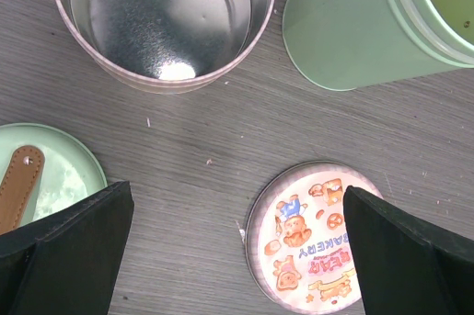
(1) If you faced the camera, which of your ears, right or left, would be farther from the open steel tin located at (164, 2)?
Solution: Left
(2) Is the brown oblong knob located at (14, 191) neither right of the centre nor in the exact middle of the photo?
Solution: Yes
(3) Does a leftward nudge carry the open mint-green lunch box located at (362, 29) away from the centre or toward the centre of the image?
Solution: Toward the centre
